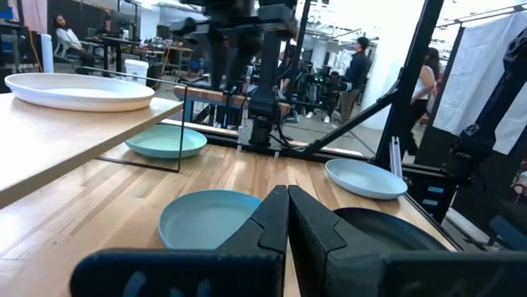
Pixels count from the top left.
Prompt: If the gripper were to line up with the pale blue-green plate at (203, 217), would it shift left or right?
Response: left

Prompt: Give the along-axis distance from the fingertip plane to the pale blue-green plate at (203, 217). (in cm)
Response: 26.3

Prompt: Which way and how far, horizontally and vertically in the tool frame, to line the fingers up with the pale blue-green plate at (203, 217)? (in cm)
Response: 10.9 to the left, 18.7 down

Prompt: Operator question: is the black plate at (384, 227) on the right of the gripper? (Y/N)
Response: Y.

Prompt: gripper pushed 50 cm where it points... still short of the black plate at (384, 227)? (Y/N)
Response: N.

